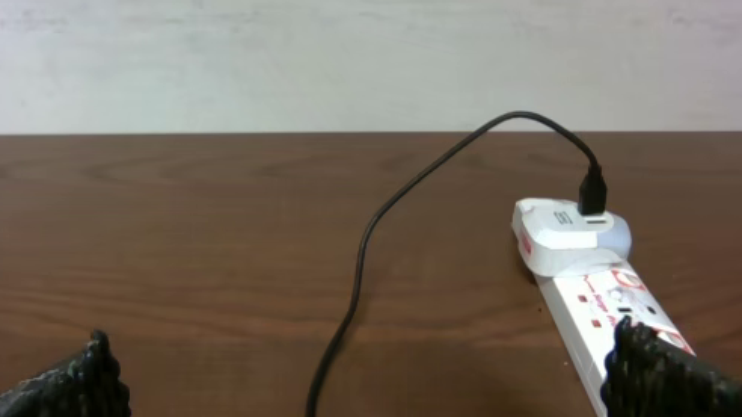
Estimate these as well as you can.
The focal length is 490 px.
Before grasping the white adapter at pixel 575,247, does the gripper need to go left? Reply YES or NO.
NO
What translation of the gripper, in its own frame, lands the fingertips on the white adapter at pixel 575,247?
0.142 m right / 0.085 m down / 0.207 m forward
